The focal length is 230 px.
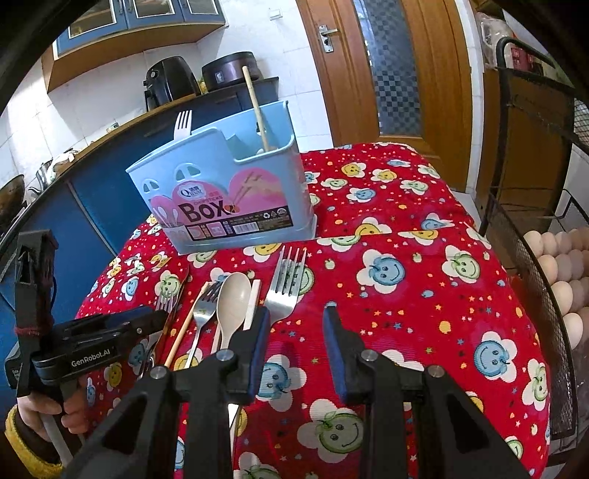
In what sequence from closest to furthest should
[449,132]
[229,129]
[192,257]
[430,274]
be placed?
1. [430,274]
2. [229,129]
3. [192,257]
4. [449,132]

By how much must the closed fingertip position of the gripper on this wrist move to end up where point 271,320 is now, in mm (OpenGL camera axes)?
(-20, -14, -42)

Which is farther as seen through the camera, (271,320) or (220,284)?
(220,284)

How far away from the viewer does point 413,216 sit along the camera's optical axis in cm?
22.0

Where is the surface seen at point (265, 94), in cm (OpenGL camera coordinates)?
(-17.1, 93.3, -105.0)

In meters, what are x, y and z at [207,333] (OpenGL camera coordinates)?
(-0.075, -0.065, -0.173)

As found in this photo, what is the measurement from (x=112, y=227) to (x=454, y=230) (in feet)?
2.583

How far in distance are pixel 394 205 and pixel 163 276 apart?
283 mm

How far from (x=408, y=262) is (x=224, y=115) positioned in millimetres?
1017

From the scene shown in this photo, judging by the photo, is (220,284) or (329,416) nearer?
(329,416)

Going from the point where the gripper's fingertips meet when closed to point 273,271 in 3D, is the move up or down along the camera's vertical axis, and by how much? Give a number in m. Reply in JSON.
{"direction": "up", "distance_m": 0.022}

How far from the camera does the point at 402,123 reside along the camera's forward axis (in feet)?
3.327

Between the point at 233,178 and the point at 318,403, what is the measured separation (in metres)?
0.185

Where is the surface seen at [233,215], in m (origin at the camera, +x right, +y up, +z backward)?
(-0.060, 0.040, -0.214)

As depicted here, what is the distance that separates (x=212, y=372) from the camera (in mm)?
67

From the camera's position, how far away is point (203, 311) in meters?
0.180

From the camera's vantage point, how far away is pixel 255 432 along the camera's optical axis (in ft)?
0.357

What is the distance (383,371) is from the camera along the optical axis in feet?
0.207

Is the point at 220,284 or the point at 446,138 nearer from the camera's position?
the point at 220,284

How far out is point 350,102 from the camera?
3.396ft

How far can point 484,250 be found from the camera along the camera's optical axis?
15.6cm

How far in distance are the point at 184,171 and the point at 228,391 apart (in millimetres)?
190

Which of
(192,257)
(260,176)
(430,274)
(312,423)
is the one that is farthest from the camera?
(192,257)

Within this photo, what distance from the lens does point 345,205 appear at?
27.0 centimetres

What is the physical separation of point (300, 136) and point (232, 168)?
136.9cm

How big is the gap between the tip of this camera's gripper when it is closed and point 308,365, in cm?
3.7

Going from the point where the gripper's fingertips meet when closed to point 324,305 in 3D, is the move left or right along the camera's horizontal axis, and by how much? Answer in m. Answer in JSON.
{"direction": "right", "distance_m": 0.021}
